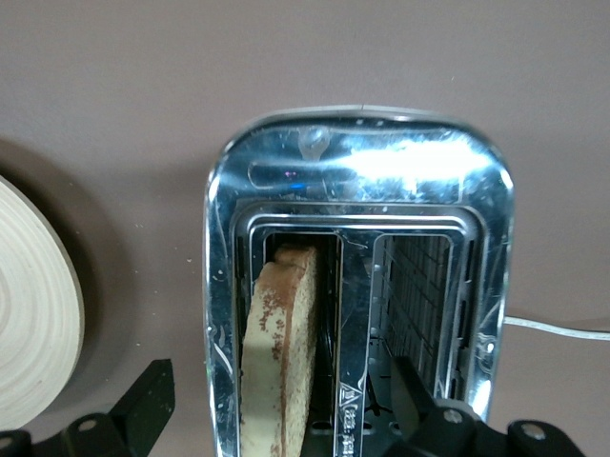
the toaster left/right of gripper = Right.
EE vertical move in image to aim at the toaster = Up.
fingertip distance (the round beige plate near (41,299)) = 30.2cm.
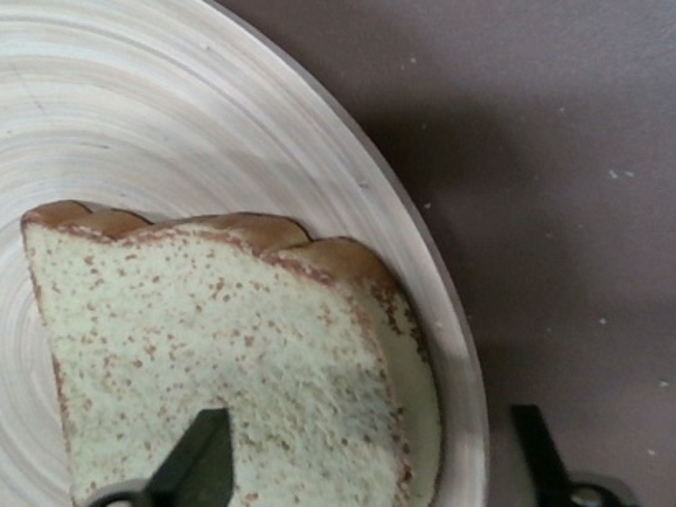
the plate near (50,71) left/right of gripper = Left.
EE vertical move in image to aim at the plate = Up.
